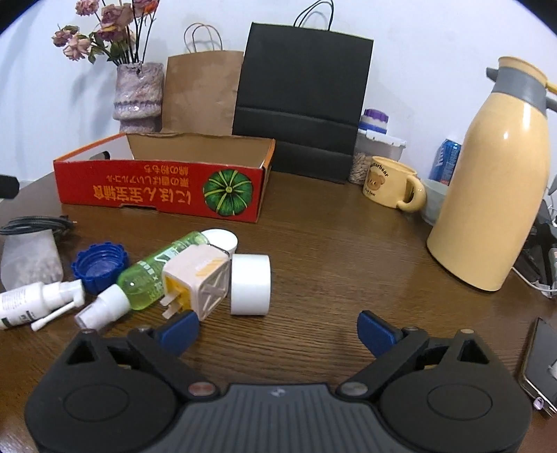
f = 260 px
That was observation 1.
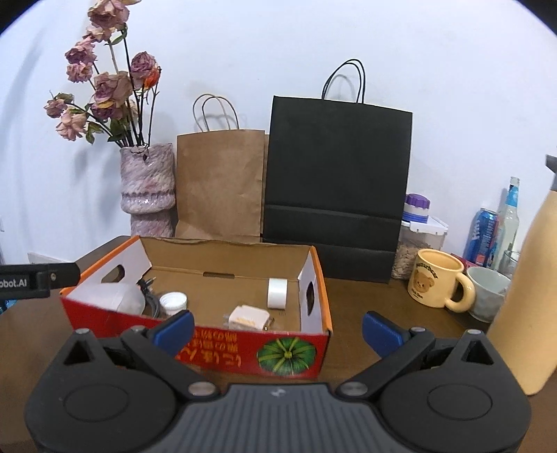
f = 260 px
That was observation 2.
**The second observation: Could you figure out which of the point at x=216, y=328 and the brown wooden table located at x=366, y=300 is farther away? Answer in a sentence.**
Given the point at x=216, y=328 and the brown wooden table located at x=366, y=300, the farther one from the lens is the brown wooden table located at x=366, y=300.

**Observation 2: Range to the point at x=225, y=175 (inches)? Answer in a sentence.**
The point at x=225, y=175 lies at roughly 19.9 inches from the camera.

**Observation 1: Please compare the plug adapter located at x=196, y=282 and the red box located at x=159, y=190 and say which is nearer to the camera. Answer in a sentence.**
Of the plug adapter located at x=196, y=282 and the red box located at x=159, y=190, the shallower in depth is the plug adapter.

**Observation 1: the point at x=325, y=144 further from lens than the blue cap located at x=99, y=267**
yes

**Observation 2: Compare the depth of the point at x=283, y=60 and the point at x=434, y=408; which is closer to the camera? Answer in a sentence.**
Comparing the point at x=283, y=60 with the point at x=434, y=408, the nearer to the camera is the point at x=434, y=408.

